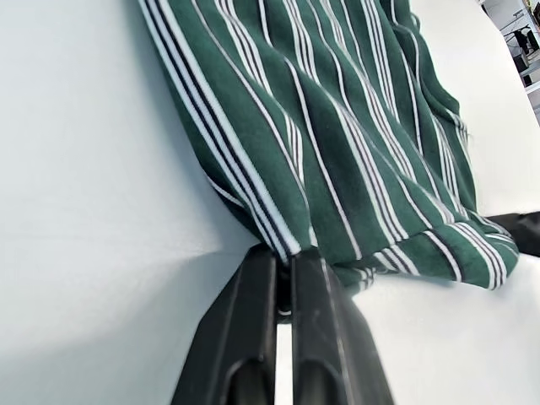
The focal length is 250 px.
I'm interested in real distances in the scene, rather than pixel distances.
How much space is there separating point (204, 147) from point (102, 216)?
0.040 m

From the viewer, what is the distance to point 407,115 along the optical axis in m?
0.205

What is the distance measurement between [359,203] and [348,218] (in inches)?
0.41

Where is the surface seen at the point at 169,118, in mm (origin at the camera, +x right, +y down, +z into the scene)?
(-40, -39, 98)

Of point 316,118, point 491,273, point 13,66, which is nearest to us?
point 13,66

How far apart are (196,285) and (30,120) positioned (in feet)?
0.236

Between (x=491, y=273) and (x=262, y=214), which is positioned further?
(x=491, y=273)

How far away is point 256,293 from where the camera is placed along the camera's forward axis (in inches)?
2.55

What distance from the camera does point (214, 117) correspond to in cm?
9.0

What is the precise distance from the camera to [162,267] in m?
0.087

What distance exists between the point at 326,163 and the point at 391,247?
5.6cm

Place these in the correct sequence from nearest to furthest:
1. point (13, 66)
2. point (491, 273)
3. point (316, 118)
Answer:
point (13, 66) → point (316, 118) → point (491, 273)

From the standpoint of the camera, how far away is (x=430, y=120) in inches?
8.55

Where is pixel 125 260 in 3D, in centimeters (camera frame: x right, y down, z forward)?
(-4.8, 1.3, 8.2)

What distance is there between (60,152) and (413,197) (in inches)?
6.55

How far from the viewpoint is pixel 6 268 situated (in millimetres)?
67

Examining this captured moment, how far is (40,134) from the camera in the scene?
7.7 cm

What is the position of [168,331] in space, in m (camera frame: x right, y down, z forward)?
(-0.035, 0.037, 0.085)

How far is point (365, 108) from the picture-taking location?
16.6 cm

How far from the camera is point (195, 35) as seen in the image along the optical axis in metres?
0.095

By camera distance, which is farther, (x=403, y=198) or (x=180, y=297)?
(x=403, y=198)

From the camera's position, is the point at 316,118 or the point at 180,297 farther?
the point at 316,118

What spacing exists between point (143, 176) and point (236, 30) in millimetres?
83
